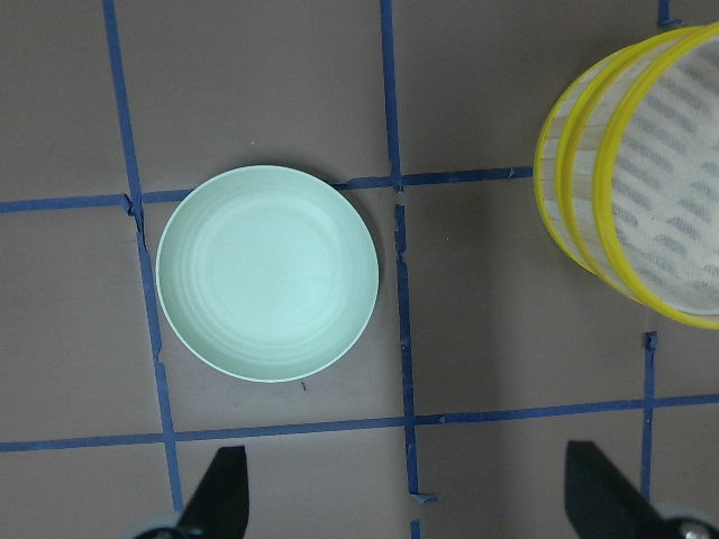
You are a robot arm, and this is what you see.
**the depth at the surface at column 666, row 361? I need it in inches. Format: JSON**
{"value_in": 20.3}

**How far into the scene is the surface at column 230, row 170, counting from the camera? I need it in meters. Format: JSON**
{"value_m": 0.476}

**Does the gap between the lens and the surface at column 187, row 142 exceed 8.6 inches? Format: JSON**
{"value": true}

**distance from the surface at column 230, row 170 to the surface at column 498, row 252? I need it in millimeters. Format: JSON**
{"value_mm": 260}

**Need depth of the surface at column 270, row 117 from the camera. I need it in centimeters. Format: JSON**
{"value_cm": 46.8}

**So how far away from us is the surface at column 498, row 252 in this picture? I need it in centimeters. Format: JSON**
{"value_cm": 49.3}

